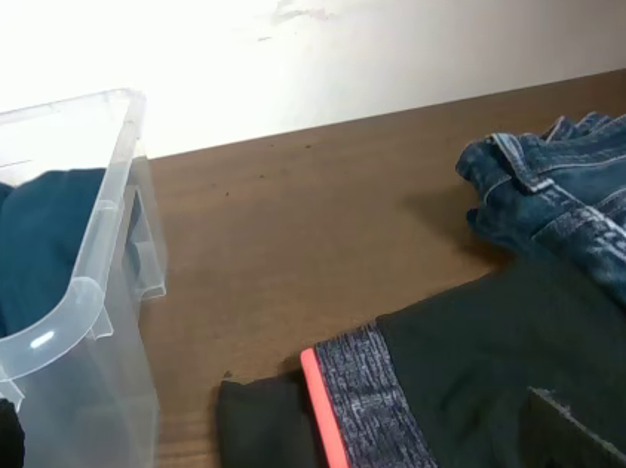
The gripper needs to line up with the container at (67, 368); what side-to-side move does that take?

6 cm to the left

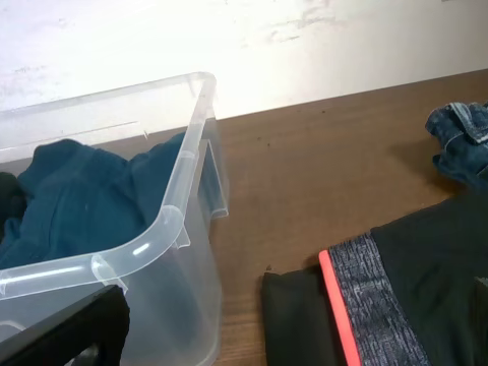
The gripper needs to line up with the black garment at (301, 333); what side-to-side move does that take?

1 cm to the right

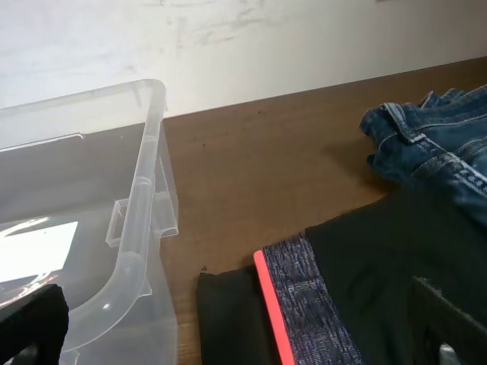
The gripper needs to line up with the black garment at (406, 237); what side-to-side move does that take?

13 cm to the right

